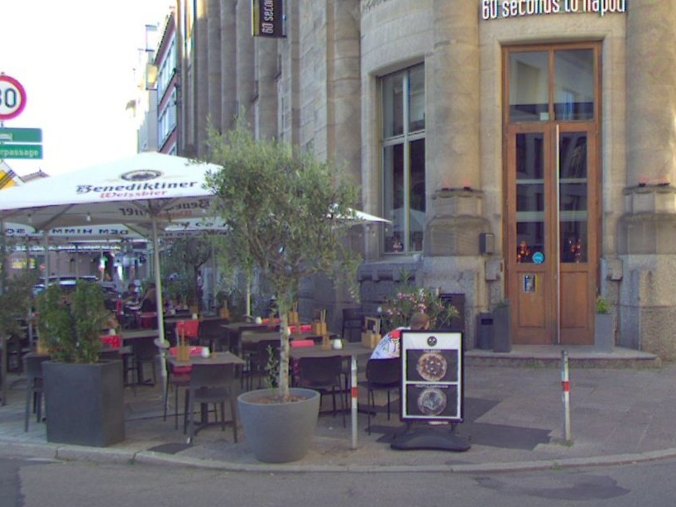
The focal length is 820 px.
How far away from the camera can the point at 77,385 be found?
8162 mm

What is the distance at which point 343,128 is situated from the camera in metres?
16.9

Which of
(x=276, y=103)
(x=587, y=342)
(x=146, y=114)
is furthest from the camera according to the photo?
(x=146, y=114)

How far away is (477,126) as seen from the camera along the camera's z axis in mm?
14269

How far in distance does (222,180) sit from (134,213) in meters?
4.94

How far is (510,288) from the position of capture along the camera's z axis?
46.6ft

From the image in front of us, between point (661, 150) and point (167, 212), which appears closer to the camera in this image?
point (167, 212)

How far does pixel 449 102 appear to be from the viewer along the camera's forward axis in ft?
46.5

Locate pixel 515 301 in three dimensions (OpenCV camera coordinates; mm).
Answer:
(3119, 806, 14172)

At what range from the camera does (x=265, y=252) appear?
7.52 m

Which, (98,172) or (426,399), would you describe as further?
(98,172)

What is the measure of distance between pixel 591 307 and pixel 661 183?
7.62 ft

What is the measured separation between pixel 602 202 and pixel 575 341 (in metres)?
2.35

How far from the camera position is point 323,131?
57.0 feet

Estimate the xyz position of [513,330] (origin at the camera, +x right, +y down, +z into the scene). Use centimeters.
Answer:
(289, 121, 1325)

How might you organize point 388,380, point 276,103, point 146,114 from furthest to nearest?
1. point 146,114
2. point 276,103
3. point 388,380

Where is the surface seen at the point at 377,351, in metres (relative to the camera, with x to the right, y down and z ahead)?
(0.44, 1.01, 8.80)

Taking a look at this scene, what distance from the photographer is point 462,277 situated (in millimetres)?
13774

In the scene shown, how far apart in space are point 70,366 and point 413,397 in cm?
338

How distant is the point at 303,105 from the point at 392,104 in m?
3.49

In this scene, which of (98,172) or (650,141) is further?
(650,141)

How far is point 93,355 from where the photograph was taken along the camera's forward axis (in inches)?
370

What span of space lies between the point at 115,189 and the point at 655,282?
28.8ft
